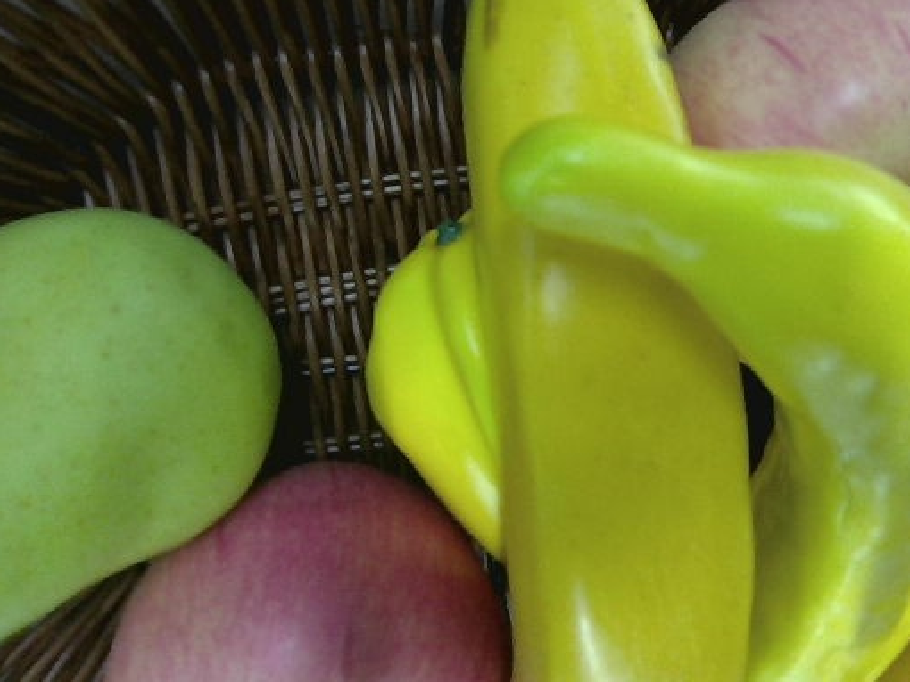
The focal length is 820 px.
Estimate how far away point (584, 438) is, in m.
0.12
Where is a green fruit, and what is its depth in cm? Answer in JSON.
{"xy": [140, 359], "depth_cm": 14.0}
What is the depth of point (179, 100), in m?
0.18
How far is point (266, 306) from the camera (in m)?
0.20
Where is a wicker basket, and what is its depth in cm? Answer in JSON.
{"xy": [231, 29], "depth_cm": 17.2}
